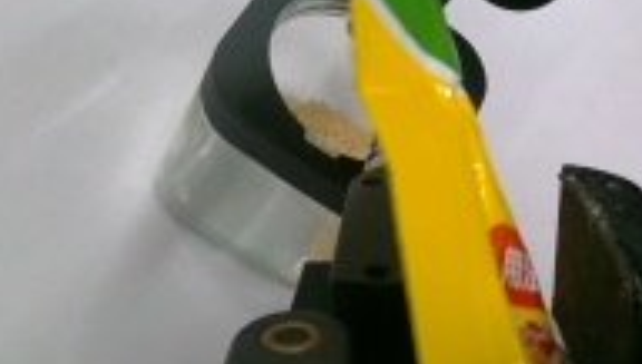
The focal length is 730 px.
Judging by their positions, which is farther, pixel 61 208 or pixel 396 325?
pixel 61 208

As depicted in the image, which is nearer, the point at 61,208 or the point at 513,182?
the point at 61,208

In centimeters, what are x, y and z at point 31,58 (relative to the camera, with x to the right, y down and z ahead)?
(-9.7, -4.2, 26.3)

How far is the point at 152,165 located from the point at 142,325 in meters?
0.057

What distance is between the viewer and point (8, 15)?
26.6 cm

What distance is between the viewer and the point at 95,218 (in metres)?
0.250

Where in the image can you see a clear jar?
(245, 175)

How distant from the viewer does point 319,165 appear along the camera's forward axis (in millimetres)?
195

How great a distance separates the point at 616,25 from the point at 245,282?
10.54 inches

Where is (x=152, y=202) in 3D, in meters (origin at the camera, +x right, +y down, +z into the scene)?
(-0.057, 0.007, 0.260)

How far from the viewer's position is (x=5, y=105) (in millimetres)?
254

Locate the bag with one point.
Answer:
(469, 318)

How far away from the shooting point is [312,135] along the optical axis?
198 mm

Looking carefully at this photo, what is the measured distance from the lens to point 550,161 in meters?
0.339

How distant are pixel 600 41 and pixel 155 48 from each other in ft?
0.786

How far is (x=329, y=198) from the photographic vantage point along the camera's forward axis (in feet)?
0.660

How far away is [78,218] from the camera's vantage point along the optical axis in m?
0.248

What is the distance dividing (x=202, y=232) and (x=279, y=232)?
0.029 meters

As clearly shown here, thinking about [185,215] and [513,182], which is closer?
[185,215]
